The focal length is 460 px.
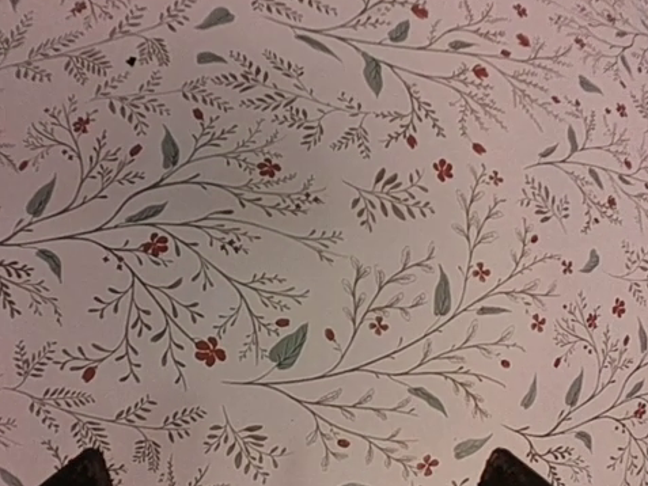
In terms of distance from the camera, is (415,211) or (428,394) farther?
(415,211)

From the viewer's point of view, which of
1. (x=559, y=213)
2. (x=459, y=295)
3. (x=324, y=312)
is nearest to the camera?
(x=324, y=312)

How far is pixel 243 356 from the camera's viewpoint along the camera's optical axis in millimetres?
279

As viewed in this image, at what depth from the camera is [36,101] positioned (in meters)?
0.286

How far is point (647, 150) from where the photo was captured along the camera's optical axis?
388mm

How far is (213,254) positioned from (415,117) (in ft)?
0.589

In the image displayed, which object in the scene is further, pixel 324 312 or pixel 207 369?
pixel 324 312

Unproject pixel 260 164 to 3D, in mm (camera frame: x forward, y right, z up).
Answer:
(307, -43, 53)

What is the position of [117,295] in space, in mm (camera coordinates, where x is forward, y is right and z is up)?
(271, -130, -33)

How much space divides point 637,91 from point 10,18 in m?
0.611

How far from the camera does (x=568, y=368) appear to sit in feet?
1.050

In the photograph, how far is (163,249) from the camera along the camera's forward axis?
11.15 inches

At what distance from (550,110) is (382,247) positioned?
211mm

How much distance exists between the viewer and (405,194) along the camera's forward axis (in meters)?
0.322

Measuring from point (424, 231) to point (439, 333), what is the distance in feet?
0.233

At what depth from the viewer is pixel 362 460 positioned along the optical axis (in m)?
0.278

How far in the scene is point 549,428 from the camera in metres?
0.307

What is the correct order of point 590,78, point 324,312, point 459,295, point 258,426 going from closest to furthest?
point 258,426 < point 324,312 < point 459,295 < point 590,78

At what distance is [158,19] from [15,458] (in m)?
0.336

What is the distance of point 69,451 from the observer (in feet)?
0.799

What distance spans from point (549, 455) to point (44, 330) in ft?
1.221

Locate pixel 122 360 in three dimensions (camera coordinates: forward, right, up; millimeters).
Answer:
(263, -124, -74)

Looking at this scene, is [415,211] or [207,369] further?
[415,211]
